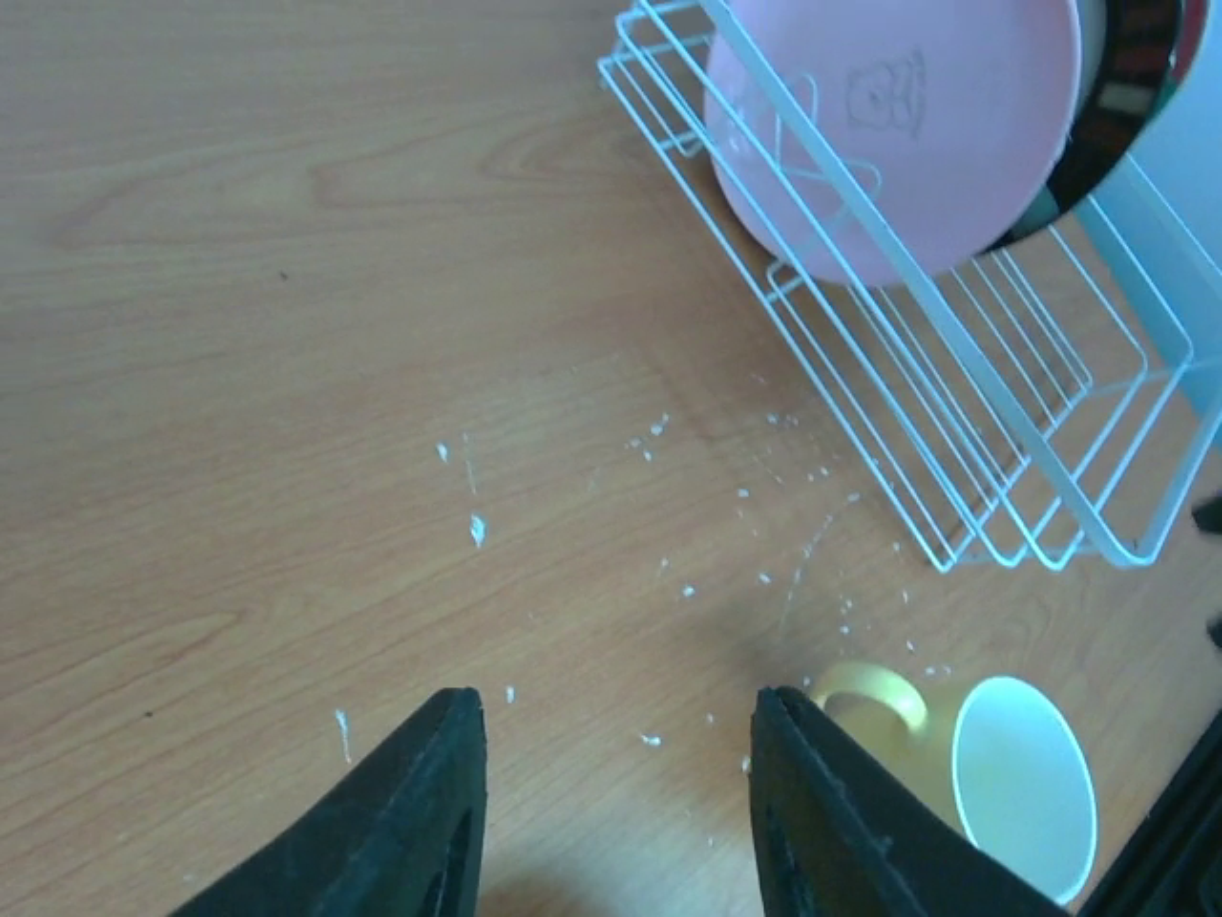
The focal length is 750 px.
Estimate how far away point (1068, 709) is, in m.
0.464
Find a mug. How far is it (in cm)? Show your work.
Position in the image: (986, 753)
Edge pixels: (887, 669), (1097, 844)
Apparent span = √((1097 − 887)² + (844 − 669)²) = 273 px
Physical span ≈ 11.0 cm
Distance = focal length × physical span ÷ apparent span = 750 × 11.0 ÷ 273 = 30.2 cm
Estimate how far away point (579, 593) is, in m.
0.341
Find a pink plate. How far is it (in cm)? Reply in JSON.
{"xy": [940, 100], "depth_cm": 38.9}
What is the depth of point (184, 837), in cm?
24.6
